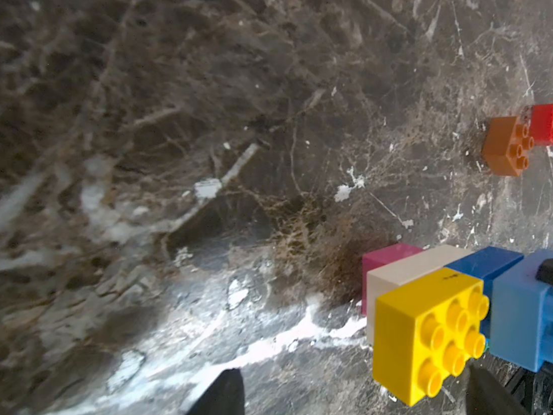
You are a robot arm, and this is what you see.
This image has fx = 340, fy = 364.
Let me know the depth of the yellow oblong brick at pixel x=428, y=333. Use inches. 4.3
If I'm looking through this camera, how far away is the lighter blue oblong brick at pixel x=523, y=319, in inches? 4.6
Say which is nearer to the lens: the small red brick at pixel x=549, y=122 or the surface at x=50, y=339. surface at x=50, y=339
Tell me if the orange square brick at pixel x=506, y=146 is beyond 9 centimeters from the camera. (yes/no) yes
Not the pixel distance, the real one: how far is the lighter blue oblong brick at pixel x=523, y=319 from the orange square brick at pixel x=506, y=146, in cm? 14.1
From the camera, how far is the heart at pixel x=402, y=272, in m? 0.140
